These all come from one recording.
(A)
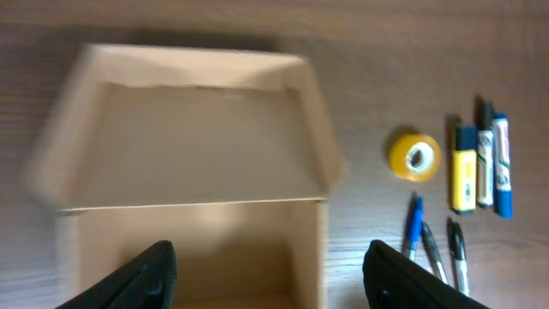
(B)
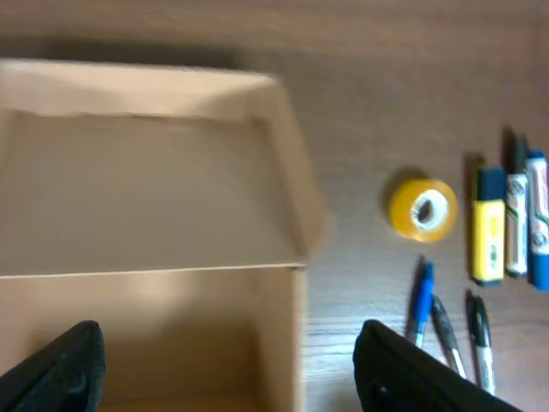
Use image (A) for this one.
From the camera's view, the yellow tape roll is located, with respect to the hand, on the right.
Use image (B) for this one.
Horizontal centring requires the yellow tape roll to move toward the left.
